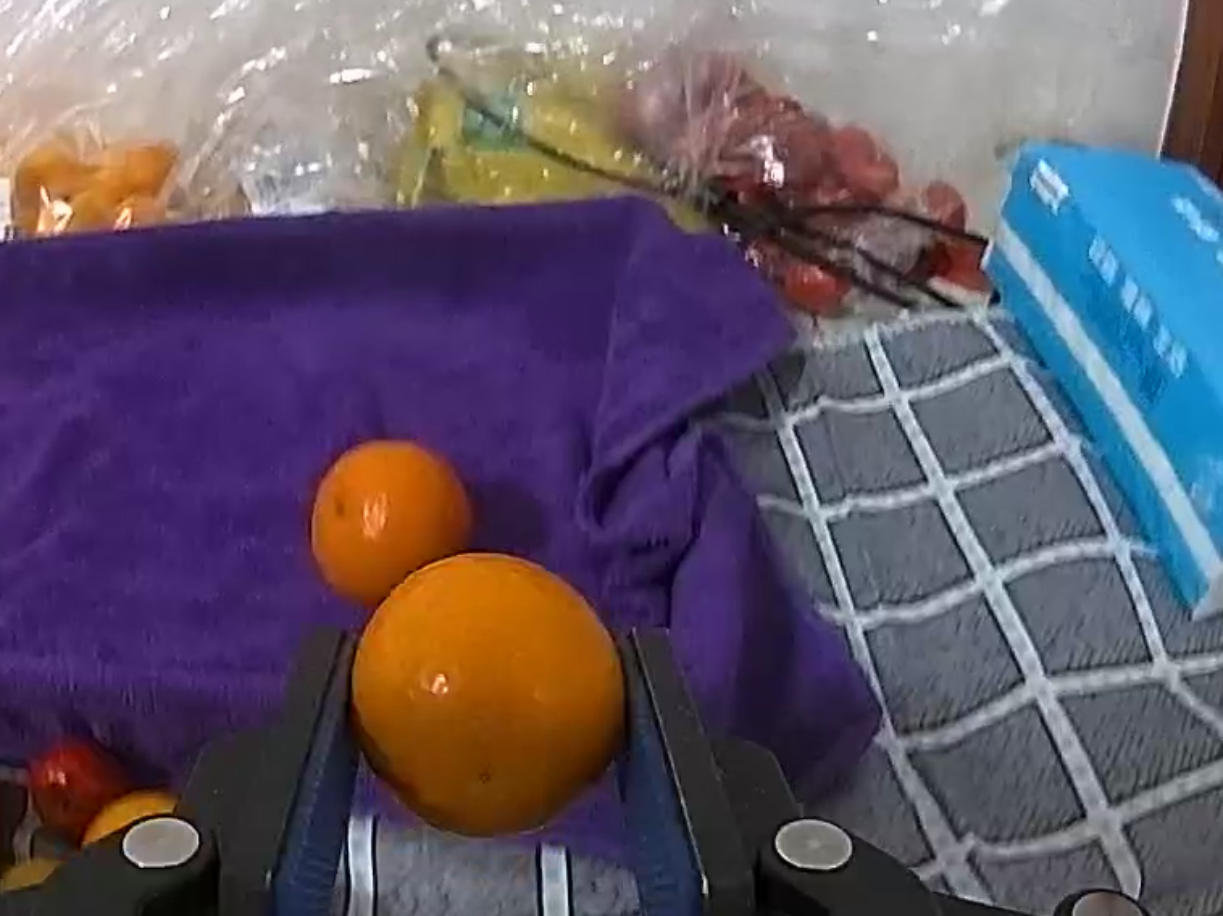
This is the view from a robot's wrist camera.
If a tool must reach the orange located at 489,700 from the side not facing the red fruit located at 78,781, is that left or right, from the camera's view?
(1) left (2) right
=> 2
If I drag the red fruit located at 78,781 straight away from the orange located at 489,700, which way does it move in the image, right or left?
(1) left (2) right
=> 1
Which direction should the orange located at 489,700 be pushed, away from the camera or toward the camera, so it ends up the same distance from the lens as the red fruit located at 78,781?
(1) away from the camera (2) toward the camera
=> 1
